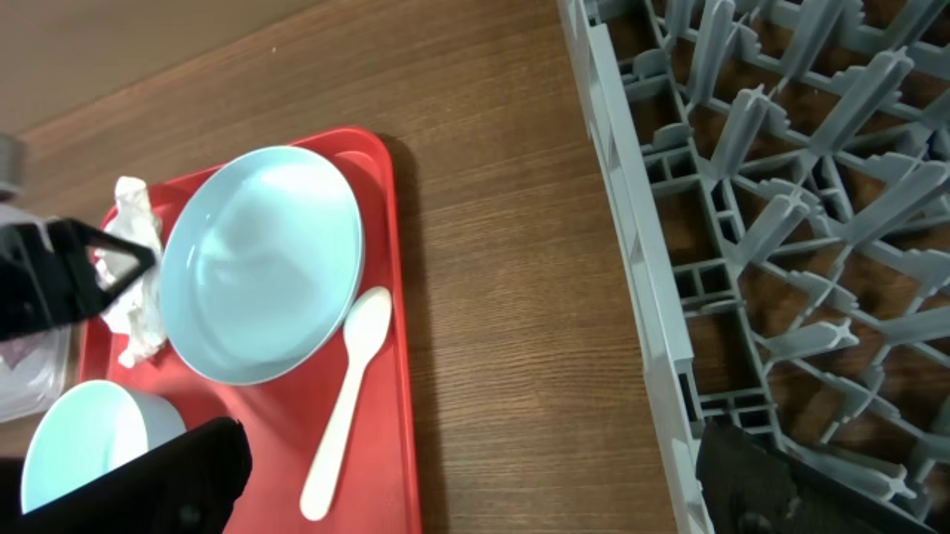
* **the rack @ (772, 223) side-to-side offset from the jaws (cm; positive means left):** -13
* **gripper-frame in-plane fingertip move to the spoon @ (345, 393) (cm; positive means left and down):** (+9, +14)
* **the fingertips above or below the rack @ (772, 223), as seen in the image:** below
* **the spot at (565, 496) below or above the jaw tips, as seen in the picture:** below
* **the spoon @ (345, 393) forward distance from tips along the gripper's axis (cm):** 19
